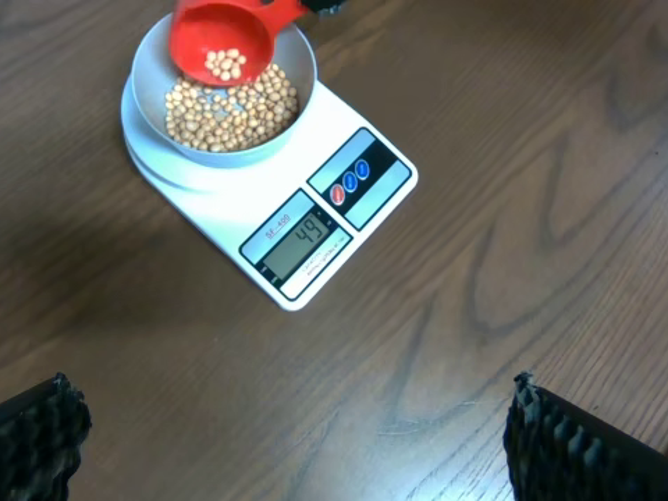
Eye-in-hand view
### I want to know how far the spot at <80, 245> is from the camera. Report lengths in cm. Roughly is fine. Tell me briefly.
33 cm, roughly.

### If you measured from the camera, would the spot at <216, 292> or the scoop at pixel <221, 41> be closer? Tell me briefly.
Should be the scoop at pixel <221, 41>.

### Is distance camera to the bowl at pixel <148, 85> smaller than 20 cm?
no

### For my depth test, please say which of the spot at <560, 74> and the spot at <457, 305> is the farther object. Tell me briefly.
It's the spot at <560, 74>.

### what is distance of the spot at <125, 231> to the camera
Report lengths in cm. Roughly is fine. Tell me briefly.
Estimated at 34 cm.

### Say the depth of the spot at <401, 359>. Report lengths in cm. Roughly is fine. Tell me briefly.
Looks like 34 cm.

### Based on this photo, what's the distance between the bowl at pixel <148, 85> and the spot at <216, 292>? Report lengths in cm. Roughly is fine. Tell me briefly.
It's about 15 cm.

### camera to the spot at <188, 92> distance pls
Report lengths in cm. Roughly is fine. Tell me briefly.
It's about 32 cm away.

